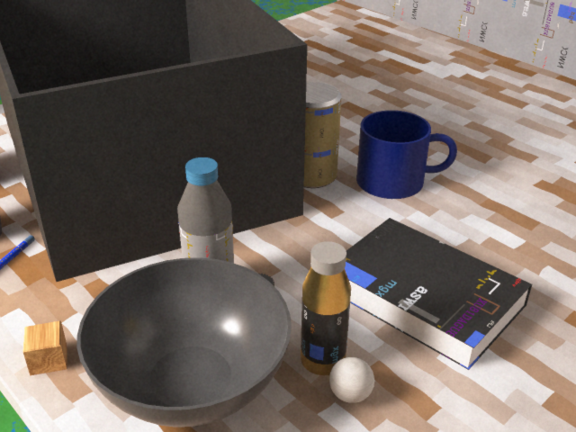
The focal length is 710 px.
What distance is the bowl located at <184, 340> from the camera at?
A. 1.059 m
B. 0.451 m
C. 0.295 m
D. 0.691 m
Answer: D. 0.691 m
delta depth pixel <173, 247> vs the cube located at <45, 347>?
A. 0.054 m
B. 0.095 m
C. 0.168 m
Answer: C. 0.168 m
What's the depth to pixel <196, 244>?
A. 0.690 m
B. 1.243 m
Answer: A. 0.690 m
